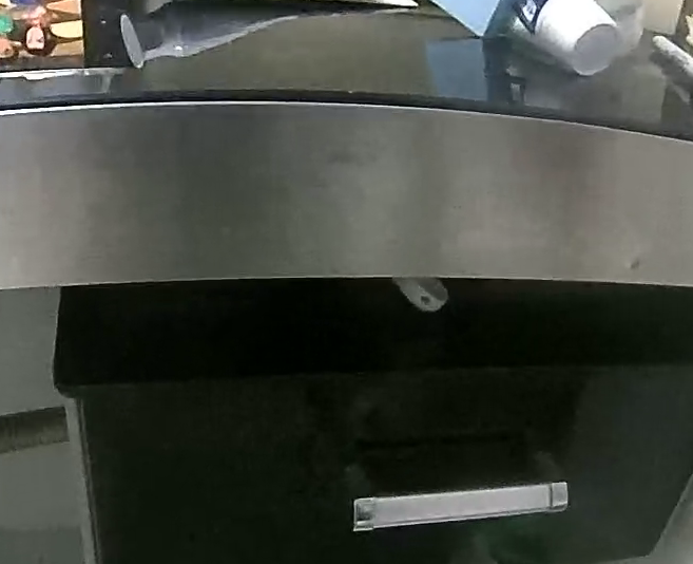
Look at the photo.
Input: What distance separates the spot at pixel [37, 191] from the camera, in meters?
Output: 0.260 meters
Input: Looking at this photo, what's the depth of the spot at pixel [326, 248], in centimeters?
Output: 30.5 centimeters
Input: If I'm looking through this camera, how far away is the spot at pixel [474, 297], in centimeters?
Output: 51.6 centimeters
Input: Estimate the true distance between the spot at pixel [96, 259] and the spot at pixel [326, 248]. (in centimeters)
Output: 8.7 centimeters
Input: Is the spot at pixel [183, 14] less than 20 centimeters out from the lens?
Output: no
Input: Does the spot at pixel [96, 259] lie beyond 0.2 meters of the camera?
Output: yes
